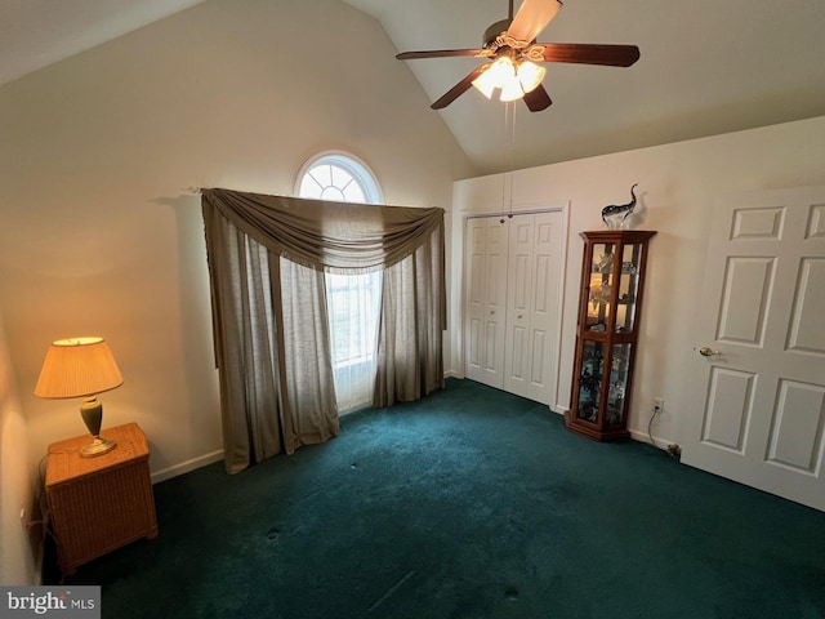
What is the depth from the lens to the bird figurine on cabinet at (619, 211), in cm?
298.8
